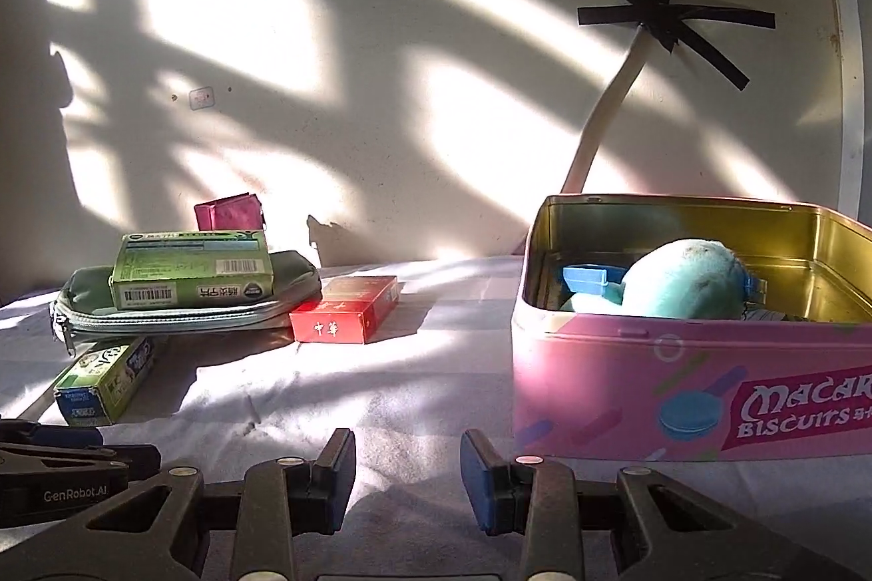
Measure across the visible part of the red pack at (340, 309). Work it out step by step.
Real size ≈ 7.6 cm
Edge pixels: (295, 309), (391, 309)
Size in the image = 391 - 295 = 96 px
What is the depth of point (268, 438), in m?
0.256
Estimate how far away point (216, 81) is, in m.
0.480
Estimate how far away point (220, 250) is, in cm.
36.9
